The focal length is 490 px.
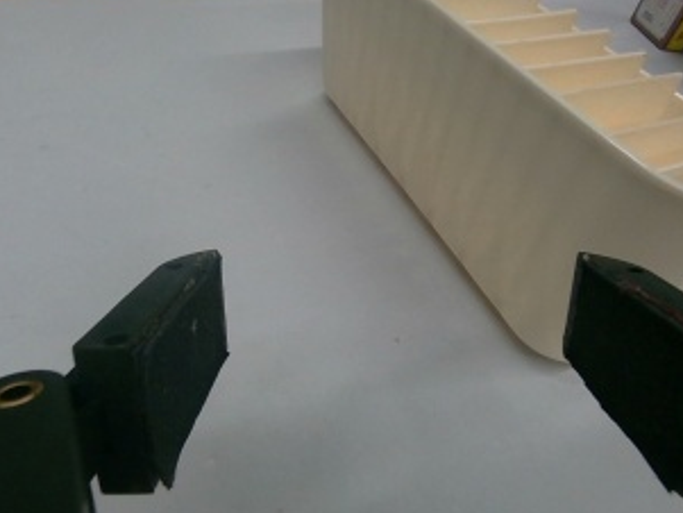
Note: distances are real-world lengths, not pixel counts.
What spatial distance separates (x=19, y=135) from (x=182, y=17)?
184 mm

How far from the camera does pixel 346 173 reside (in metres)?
0.289

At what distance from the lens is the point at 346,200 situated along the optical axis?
274mm

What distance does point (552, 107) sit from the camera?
0.164 metres

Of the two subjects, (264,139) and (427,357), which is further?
(264,139)

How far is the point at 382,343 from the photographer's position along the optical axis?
214mm

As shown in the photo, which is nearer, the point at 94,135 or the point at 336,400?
the point at 336,400

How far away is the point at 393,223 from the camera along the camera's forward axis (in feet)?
0.867

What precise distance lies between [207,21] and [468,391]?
351 mm

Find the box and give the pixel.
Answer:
(677, 10)

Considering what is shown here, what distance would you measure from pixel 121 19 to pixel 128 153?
17.3 cm

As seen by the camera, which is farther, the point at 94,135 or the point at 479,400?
the point at 94,135

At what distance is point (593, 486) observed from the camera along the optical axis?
0.591ft

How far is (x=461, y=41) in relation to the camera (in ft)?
0.644

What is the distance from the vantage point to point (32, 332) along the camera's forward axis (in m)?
0.193

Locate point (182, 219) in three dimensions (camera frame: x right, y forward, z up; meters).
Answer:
(-0.080, 0.249, 0.019)

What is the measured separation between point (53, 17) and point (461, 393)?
0.395 meters

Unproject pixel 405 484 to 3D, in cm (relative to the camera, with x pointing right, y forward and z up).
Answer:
(2.3, 17.5, -8.1)
